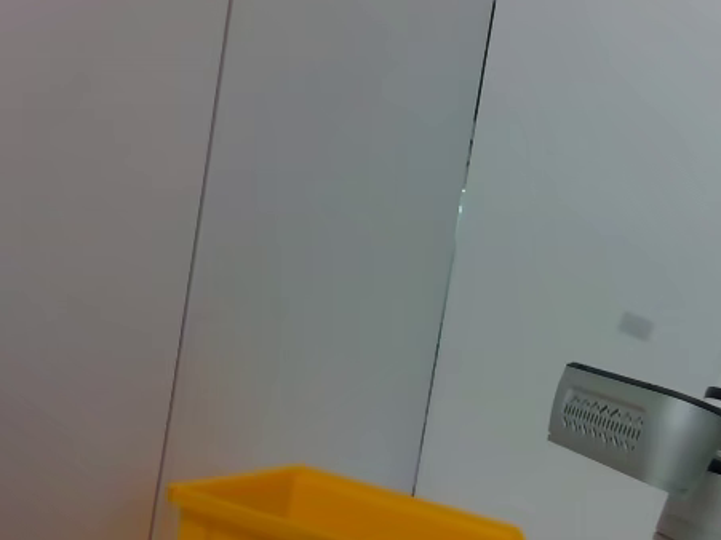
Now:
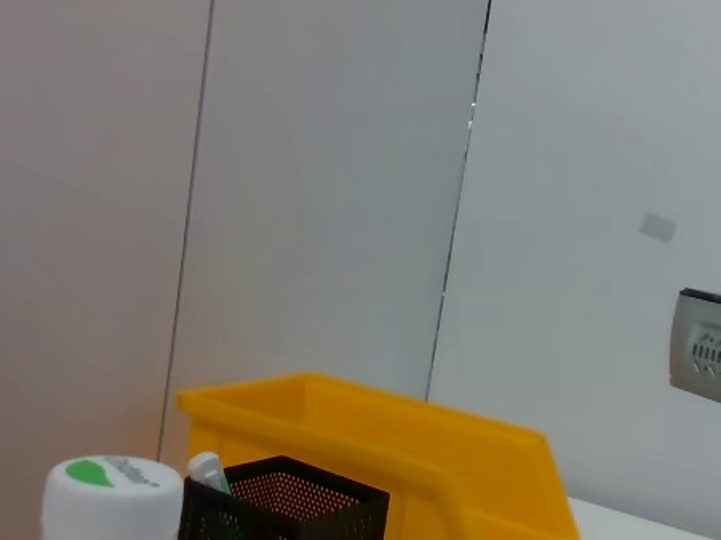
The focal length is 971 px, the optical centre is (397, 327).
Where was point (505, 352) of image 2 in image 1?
[491, 444]
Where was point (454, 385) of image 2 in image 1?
[441, 477]
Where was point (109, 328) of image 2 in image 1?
[106, 424]
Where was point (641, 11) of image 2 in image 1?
[617, 126]
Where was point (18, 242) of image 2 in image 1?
[24, 345]
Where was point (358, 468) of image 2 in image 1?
out of view
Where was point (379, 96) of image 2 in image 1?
[369, 203]
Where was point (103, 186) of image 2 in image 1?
[105, 291]
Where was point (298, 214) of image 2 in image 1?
[289, 314]
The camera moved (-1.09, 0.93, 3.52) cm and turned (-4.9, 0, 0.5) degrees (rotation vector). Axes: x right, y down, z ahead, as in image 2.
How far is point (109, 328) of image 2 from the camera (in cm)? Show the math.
Match in image 1: (106, 424)
Lens distortion: small
Corrected for the turn = (106, 424) rotated by (4.9, 0, -0.5) degrees = (108, 343)
Parallax in y = 343 − 328 = 15 px
Pixels from centre = 343 − 327 = 16 px
Depth = (focal length × move down − pixels from centre × move ahead) / parallax = (971 × 0.93 − 16 × 3.52) / 15 = (903.03 − 56.32) / 15 = 846.71 / 15 = 56.4 cm
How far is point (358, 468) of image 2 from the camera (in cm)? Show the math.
Match in image 1: out of view, so can't triangulate
Depth ≈ 52.1 cm
